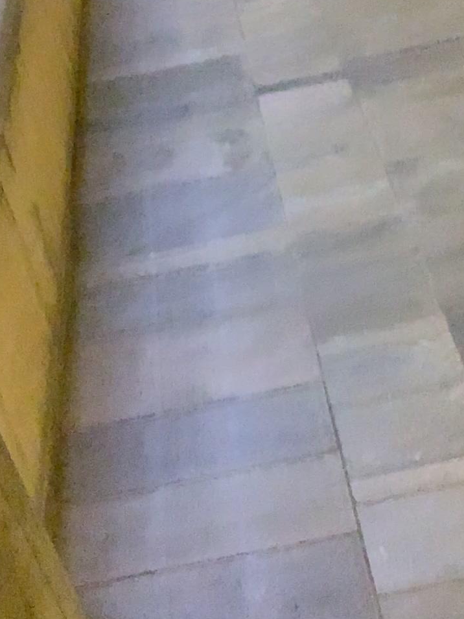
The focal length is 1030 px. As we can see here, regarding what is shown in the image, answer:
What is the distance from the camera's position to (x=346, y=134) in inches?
121

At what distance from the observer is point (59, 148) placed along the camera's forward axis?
251cm

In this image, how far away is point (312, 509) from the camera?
2.03 metres

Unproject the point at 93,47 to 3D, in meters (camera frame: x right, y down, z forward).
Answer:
(-0.52, -0.97, 3.79)

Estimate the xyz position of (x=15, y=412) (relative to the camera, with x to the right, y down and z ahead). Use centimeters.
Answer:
(-41, 19, 198)

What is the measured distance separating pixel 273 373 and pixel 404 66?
4.70 ft

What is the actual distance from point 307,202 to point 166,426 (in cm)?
85

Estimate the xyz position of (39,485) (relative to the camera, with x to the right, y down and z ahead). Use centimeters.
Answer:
(-38, 35, 210)

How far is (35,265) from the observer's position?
2.17 m

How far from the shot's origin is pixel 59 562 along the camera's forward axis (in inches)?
79.8

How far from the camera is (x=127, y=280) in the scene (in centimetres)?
271

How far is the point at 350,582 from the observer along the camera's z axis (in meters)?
1.89

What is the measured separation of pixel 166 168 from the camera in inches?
122

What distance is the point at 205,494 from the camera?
2.11 meters
